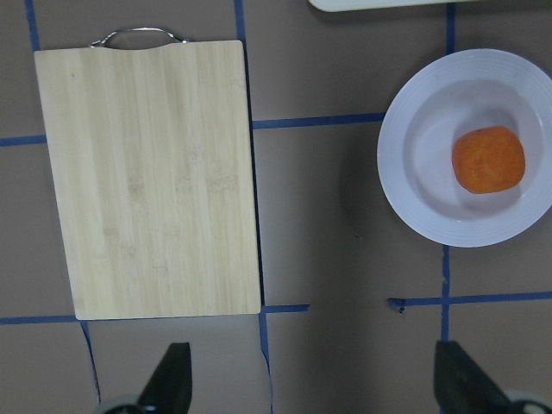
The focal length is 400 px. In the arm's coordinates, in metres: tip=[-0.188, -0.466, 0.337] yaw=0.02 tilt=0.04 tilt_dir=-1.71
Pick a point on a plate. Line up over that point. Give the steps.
Plate: at (468, 90)
Where the gripper would land: (291, 213)
Gap right in the image ≈ 0.201 m
Gap up in the image ≈ 0.141 m
Image right, in the arm's axes = (cos(yaw), sin(yaw)) = (cos(0.02), sin(0.02)) = (1.000, 0.020)
Image up, in the arm's axes = (-sin(yaw), cos(yaw)) = (-0.020, 1.000)
Move = gap right * image right + gap up * image up = 0.201 * (1.000, 0.020) + 0.141 * (-0.020, 1.000) = (0.198, 0.145) m
Target = tip + move = (-0.188, -0.466) + (0.198, 0.145) = (0.010, -0.321) m
Distance to move = sqrt(0.198^2 + 0.145^2) = 0.245 m
Lined up to begin with (within 0.02 m)? 0.245 >= 0.02, so no
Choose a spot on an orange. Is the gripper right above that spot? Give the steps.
Orange: at (487, 154)
Where the gripper would land: (291, 213)
Gap right in the image ≈ 0.214 m
Gap up in the image ≈ 0.070 m
Image right, in the arm's axes = (cos(yaw), sin(yaw)) = (cos(0.02), sin(0.02)) = (1.000, 0.020)
Image up, in the arm's axes = (-sin(yaw), cos(yaw)) = (-0.020, 1.000)
Move = gap right * image right + gap up * image up = 0.214 * (1.000, 0.020) + 0.070 * (-0.020, 1.000) = (0.213, 0.074) m
Target = tip + move = (-0.188, -0.466) + (0.213, 0.074) = (0.025, -0.392) m
Distance to move = sqrt(0.213^2 + 0.074^2) = 0.225 m
Lined up (within 0.02 m)? 0.225 >= 0.02, so no
